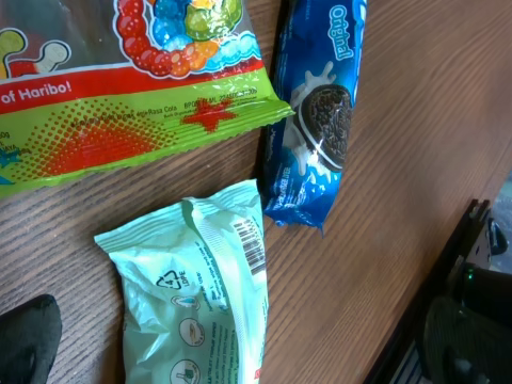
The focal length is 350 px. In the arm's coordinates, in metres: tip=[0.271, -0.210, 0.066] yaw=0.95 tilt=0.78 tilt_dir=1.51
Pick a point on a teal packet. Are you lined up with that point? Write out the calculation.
Teal packet: at (188, 252)
Spot straight below the gripper: (162, 278)
Offset right in the image: about 0.009 m
Offset up in the image: about 0.009 m
Image right, in the arm's axes = (cos(yaw), sin(yaw)) = (cos(0.95), sin(0.95)) = (0.582, 0.813)
Image up, in the arm's axes = (-sin(yaw), cos(yaw)) = (-0.813, 0.582)
Move = offset right * image right + offset up * image up = 0.009 * (0.582, 0.813) + 0.009 * (-0.813, 0.582) = (-0.002, 0.013) m
Target = tip + move = (0.271, -0.210) + (-0.002, 0.013) = (0.269, -0.197) m
Length of the move = sqrt((-0.002)^2 + 0.013^2) = 0.013 m
Lined up (within 0.02 m)? 0.013 < 0.02, so yes
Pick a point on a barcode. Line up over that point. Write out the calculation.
Barcode: at (248, 229)
Spot straight below the gripper: (162, 278)
Offset right in the image: about 0.046 m
Offset up in the image: about 0.012 m
Image right, in the arm's axes = (cos(yaw), sin(yaw)) = (cos(0.95), sin(0.95)) = (0.582, 0.813)
Image up, in the arm's axes = (-sin(yaw), cos(yaw)) = (-0.813, 0.582)
Move = offset right * image right + offset up * image up = 0.046 * (0.582, 0.813) + 0.012 * (-0.813, 0.582) = (0.017, 0.044) m
Target = tip + move = (0.271, -0.210) + (0.017, 0.044) = (0.288, -0.166) m
Length of the move = sqrt(0.017^2 + 0.044^2) = 0.047 m
Lined up to begin with (within 0.02 m)? 0.047 >= 0.02, so no
